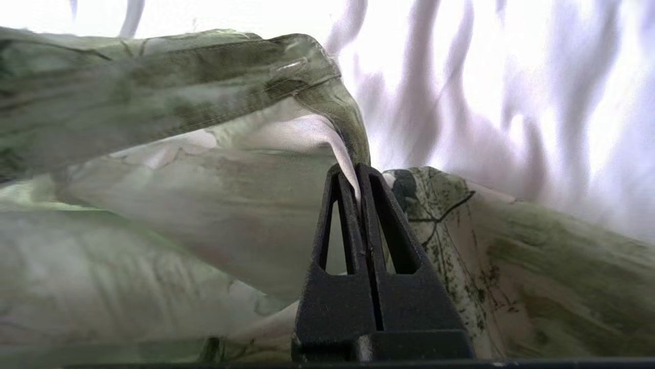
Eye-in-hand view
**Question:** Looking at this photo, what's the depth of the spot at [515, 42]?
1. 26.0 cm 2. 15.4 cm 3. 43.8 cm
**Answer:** 2

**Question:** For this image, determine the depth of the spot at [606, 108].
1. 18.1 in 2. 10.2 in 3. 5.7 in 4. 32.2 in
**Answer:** 3

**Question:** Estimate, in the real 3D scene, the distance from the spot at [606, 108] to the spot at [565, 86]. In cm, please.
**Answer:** 2.0 cm

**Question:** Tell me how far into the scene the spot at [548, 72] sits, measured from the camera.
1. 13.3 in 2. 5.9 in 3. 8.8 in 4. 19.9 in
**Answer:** 2

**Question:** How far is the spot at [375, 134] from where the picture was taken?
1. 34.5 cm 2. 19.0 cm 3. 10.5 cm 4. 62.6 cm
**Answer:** 2

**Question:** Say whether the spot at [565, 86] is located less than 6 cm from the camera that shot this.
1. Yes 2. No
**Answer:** 2

